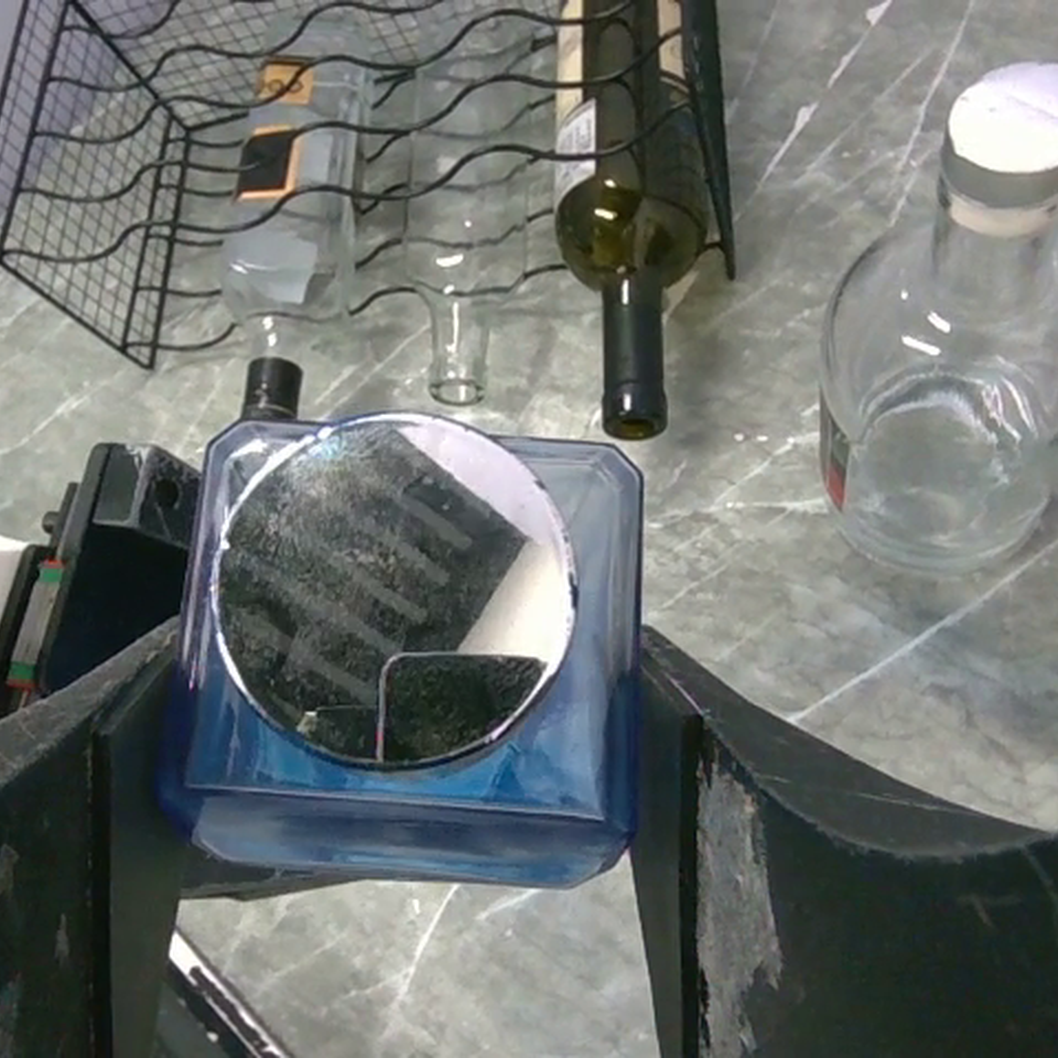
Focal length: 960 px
Prompt: If an outpainting tool extended the scene outward past the blue bottle seen at (400,721), away from the wine bottle seen at (627,192), which border would grow, left or right?
Response: Left

Prompt: Suppose the lens is sharp at the distance of the wine bottle seen at (627,192). Is the blue bottle seen at (400,721) blurry from being in front of the focus or behind the focus?
Response: In front of the focus

Prompt: Does moving the wine bottle seen at (627,192) a short way to the right in the image take it farther from the blue bottle seen at (400,721)?
Response: Yes

